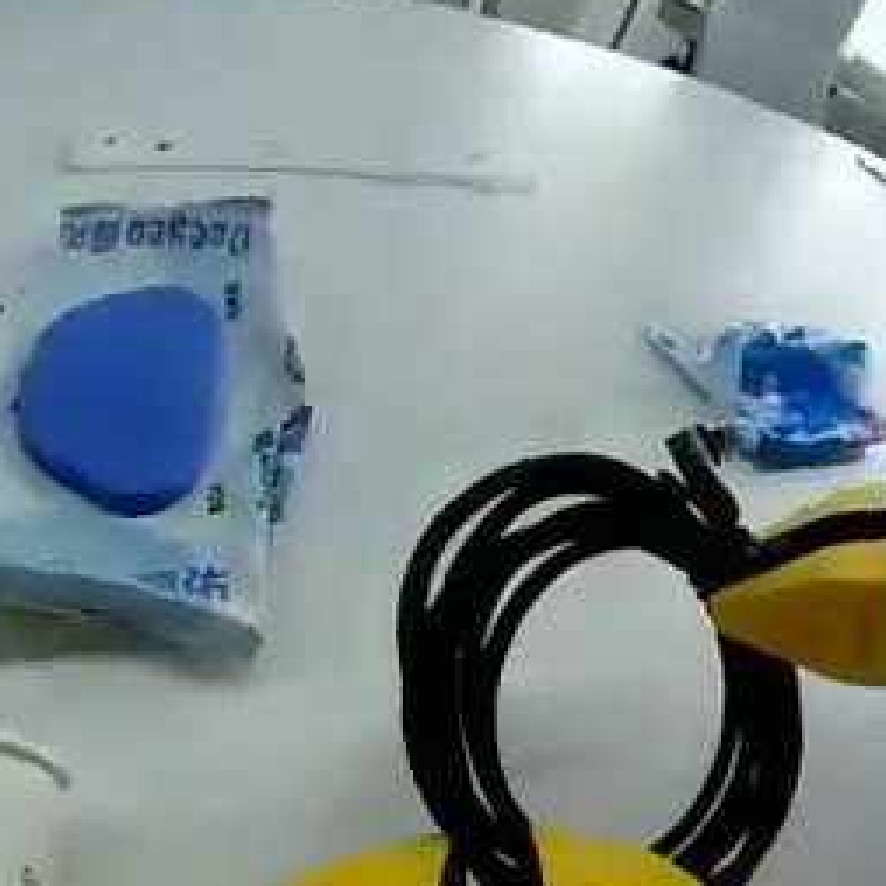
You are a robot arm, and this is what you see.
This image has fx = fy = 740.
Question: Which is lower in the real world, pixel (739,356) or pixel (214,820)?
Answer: Pixel (214,820)

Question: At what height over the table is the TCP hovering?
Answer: 6.8 centimeters

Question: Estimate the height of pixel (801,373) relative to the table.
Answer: 2.0 centimeters

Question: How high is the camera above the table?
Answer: 18.9 centimeters

